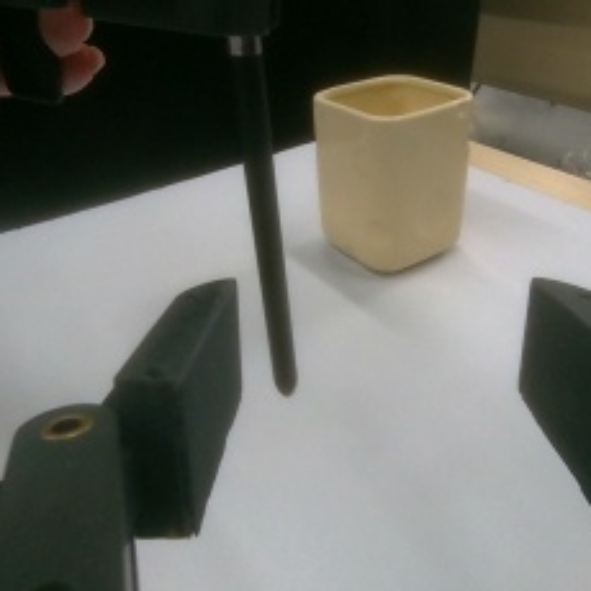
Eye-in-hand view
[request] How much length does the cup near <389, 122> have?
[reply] approx. 137 millimetres
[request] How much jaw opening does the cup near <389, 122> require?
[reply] approx. 92 millimetres
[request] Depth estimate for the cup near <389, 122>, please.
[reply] approx. 310 millimetres
